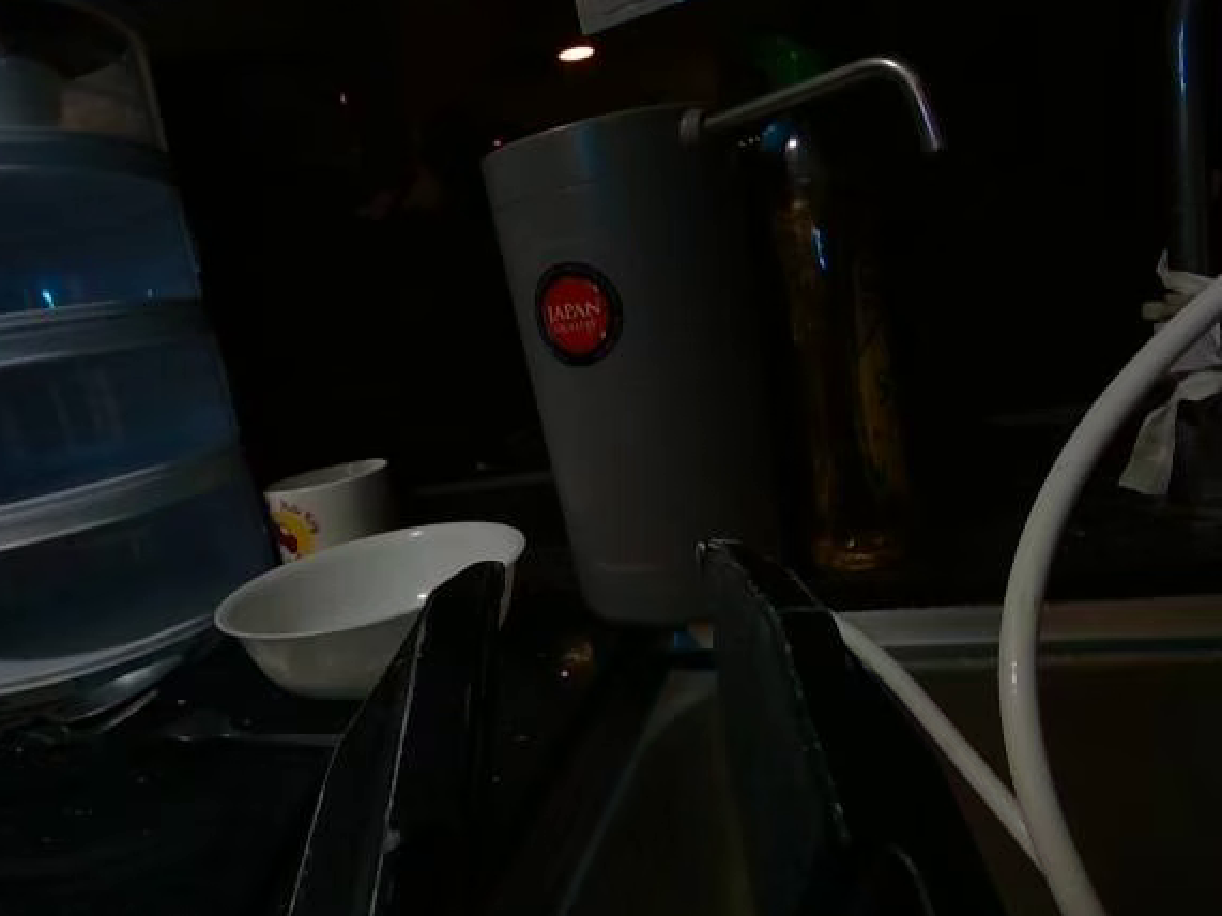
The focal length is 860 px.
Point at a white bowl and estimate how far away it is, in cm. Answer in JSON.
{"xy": [349, 604], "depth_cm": 50.1}
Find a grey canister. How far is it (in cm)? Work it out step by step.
Position in the image: (638, 315)
Edges: (535, 394), (762, 340)
Size in pixels = sqrt((762 - 535)^2 + (394 - 340)^2) = 233 px
True size ≈ 11.7 cm
Distance from the camera = focal length * true size / size in pixels = 860 * 11.7 / 233 = 43.2 cm
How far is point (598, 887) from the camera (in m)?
0.307
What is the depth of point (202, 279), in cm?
62.3
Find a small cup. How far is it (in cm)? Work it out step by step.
Position in the image: (334, 504)
Edges: (277, 523), (387, 488)
Size in pixels = sqrt((387 - 277)^2 + (523 - 488)^2) = 115 px
True size ≈ 7.7 cm
Distance from the camera = focal length * true size / size in pixels = 860 * 7.7 / 115 = 57.6 cm
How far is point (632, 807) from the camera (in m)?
0.353
